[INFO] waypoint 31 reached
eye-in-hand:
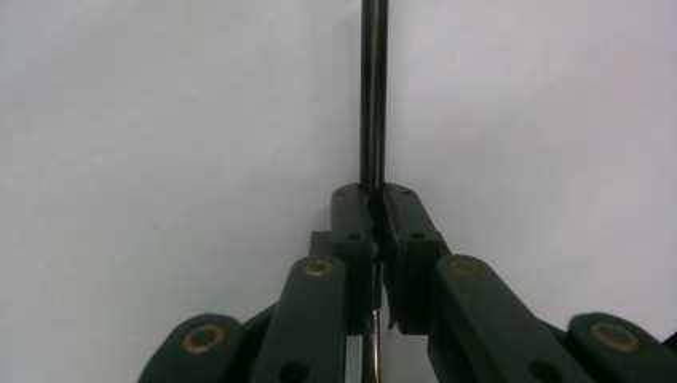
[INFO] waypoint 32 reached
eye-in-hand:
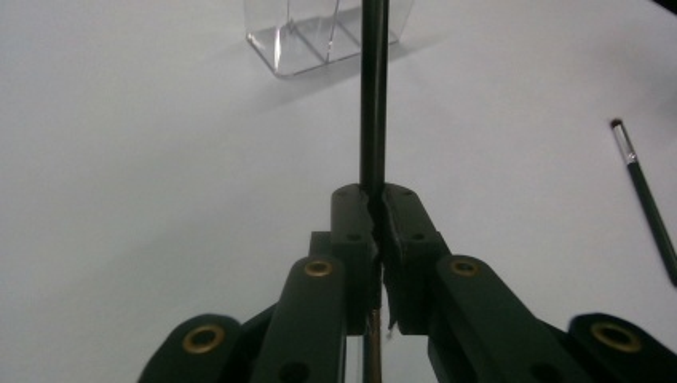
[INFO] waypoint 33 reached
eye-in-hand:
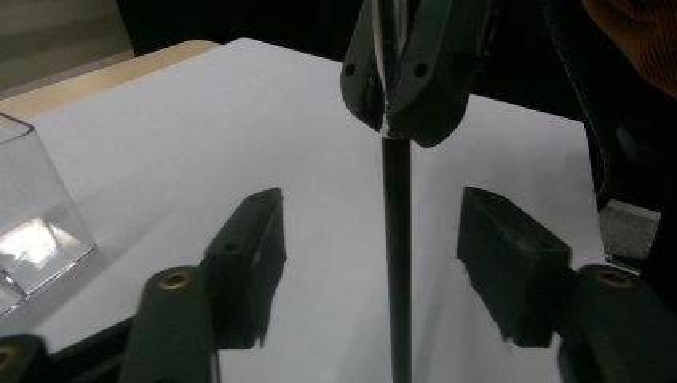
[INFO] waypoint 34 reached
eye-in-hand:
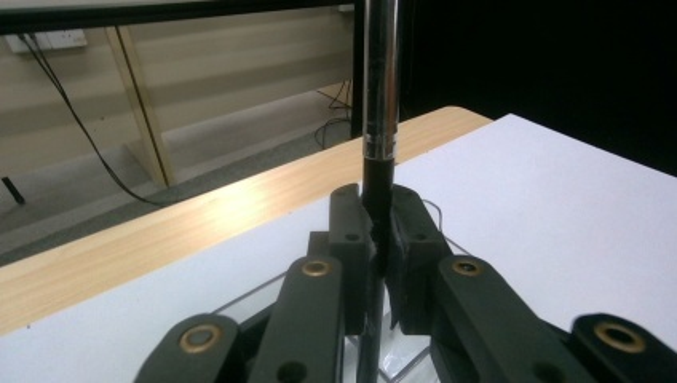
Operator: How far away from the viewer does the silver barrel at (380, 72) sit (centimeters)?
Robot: 7.9 cm
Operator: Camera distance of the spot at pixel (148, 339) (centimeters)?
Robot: 22.2 cm
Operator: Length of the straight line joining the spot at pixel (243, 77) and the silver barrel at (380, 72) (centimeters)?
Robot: 147.1 cm
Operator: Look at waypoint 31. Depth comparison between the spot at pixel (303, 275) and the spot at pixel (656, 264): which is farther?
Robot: The spot at pixel (656, 264)
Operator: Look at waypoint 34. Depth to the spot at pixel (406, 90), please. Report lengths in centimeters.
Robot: 144.6 cm
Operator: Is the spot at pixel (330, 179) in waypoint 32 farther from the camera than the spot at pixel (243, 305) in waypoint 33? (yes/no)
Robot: Yes
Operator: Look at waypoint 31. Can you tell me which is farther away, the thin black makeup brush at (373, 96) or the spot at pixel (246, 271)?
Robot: The spot at pixel (246, 271)
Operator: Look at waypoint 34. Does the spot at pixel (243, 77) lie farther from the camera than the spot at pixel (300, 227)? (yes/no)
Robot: Yes
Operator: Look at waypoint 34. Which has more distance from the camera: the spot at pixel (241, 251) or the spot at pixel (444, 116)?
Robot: The spot at pixel (444, 116)
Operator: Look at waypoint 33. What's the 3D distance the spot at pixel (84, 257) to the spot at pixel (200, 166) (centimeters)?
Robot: 10.8 cm
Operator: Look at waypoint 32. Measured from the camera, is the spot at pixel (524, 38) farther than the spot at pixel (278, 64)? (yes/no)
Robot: Yes
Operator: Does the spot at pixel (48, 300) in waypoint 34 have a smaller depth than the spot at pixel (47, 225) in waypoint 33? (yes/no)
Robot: No
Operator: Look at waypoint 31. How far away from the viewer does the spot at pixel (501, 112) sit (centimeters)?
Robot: 12.0 cm
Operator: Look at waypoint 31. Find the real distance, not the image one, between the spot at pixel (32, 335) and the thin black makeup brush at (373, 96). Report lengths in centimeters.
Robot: 12.5 cm
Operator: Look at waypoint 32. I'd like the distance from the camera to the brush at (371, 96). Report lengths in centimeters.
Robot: 8.6 cm
